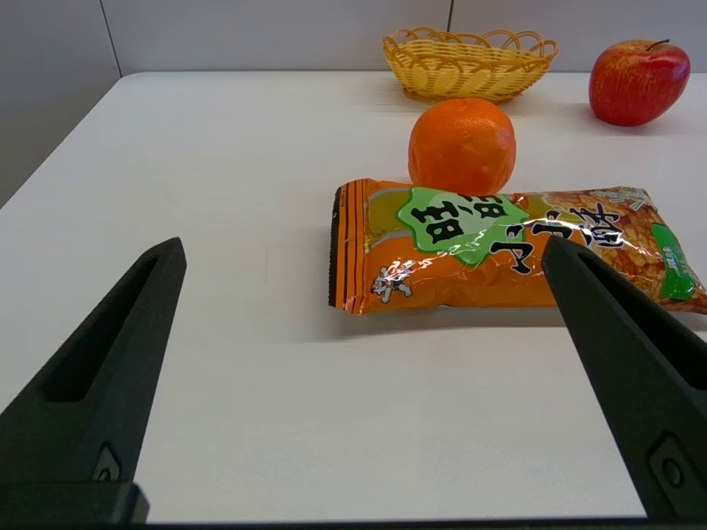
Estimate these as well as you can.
Between the surface at <459, 489> and the surface at <73, 168>, what's the distance in centimetres? Leave out the unit.
39.1
Find an orange and give the pixel. Answer "absent" if you can't see it.
<462, 146>
Judging by depth only, is the surface at <84, 37> nearer to the viewer than the surface at <69, 218>?
No.
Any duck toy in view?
No.
